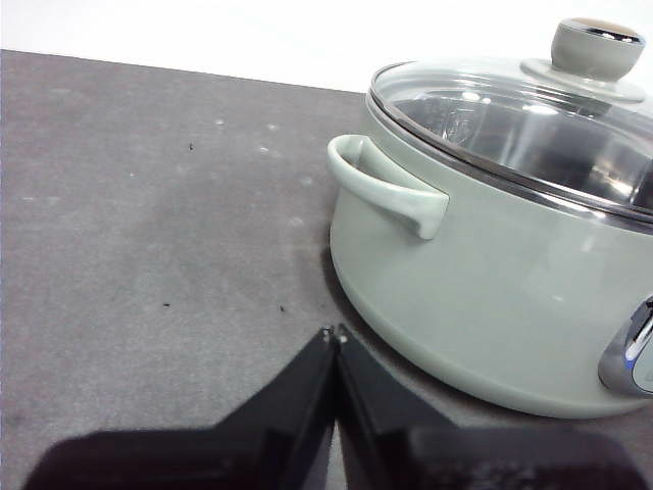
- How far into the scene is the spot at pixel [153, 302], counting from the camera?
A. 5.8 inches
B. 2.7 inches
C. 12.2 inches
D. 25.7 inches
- C
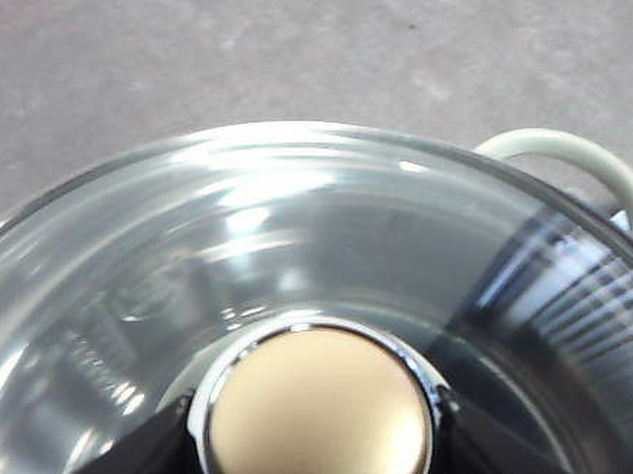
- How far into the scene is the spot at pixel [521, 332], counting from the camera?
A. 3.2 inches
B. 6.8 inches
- B
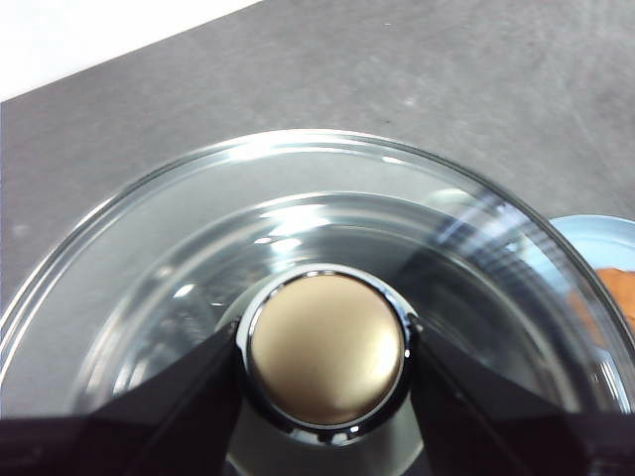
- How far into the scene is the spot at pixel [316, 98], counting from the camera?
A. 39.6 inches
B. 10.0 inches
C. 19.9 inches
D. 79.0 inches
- C
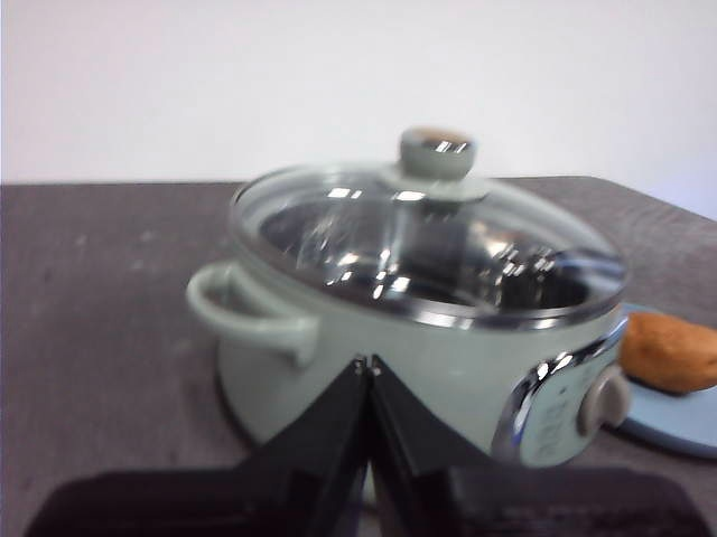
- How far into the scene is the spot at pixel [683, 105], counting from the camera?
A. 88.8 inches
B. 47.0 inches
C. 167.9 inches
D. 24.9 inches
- B
